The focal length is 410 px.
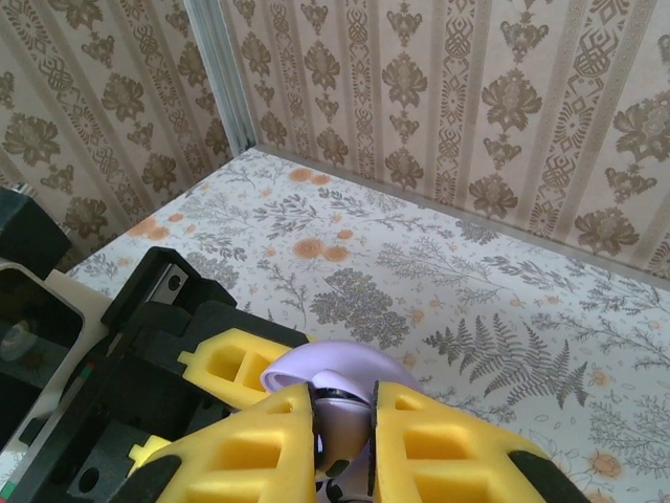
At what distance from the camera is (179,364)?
124mm

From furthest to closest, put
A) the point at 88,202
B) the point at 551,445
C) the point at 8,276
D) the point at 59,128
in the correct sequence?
1. the point at 88,202
2. the point at 59,128
3. the point at 551,445
4. the point at 8,276

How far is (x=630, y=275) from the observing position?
476 millimetres

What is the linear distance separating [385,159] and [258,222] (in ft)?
0.730

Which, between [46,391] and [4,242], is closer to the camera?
[4,242]

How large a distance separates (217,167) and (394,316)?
525 mm

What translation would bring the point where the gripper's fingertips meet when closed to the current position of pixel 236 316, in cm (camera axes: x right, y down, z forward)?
(-3.4, -1.4, 3.9)

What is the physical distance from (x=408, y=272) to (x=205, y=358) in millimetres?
407

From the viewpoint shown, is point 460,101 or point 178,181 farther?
point 178,181

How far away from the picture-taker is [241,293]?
1.694ft

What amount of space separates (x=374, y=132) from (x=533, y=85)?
242 millimetres

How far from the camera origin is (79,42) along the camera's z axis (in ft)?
1.816

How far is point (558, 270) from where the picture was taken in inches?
19.11

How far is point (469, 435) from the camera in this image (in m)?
0.068

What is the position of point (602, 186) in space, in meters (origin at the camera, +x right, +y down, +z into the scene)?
(0.303, -0.075, 0.464)

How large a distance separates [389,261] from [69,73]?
50.9 cm

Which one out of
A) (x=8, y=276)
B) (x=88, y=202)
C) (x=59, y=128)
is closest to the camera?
(x=8, y=276)

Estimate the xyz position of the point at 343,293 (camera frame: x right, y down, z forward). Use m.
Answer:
(0.007, 0.052, 0.498)

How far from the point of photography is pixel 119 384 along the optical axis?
12.6 cm

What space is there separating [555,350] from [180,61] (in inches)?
27.18

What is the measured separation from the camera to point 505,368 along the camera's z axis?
0.406 meters

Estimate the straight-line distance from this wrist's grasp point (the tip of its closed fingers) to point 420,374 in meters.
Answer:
0.340

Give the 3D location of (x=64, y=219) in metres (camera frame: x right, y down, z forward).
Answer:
(-0.420, -0.049, 0.622)

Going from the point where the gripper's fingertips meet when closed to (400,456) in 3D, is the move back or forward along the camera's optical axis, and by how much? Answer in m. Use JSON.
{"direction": "back", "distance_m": 0.031}

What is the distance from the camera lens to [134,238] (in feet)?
2.034

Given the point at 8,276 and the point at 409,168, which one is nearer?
the point at 8,276

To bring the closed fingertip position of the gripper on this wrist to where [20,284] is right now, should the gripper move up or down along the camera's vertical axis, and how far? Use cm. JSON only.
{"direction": "up", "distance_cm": 2.9}
